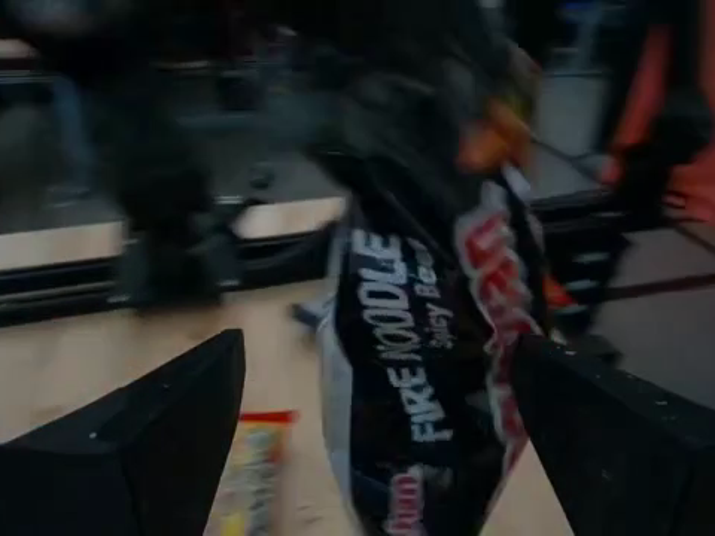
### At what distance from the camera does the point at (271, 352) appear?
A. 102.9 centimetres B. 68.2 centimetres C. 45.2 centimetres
C. 45.2 centimetres

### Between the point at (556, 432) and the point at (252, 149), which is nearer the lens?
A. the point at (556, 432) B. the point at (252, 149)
A. the point at (556, 432)

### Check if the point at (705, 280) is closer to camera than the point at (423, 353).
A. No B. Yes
A. No

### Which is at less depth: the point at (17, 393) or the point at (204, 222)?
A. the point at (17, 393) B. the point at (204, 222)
A. the point at (17, 393)

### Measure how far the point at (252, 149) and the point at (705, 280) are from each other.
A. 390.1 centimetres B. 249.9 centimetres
B. 249.9 centimetres

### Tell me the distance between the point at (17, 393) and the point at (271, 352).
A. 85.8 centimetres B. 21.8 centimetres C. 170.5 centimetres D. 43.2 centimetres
B. 21.8 centimetres

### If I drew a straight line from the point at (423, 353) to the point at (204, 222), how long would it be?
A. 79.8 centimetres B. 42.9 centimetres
B. 42.9 centimetres

